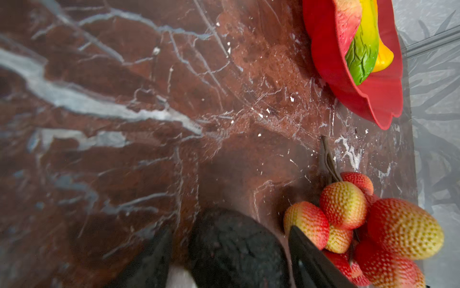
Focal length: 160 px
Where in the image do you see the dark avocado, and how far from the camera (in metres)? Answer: (x=236, y=249), 0.08 metres
